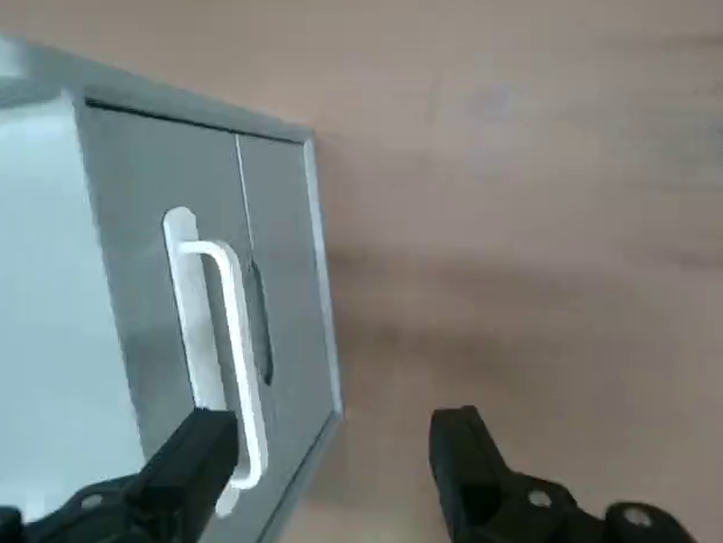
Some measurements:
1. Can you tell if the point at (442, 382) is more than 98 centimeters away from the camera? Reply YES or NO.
NO.
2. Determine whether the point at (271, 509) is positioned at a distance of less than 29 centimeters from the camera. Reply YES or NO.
NO.
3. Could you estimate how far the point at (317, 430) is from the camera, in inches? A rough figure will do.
Maybe 19 inches.
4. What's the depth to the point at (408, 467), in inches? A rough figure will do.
The point at (408, 467) sits about 22 inches away.
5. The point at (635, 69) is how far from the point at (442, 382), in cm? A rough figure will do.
Around 37 centimeters.
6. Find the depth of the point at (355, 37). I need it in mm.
Somewhere near 470 millimeters.
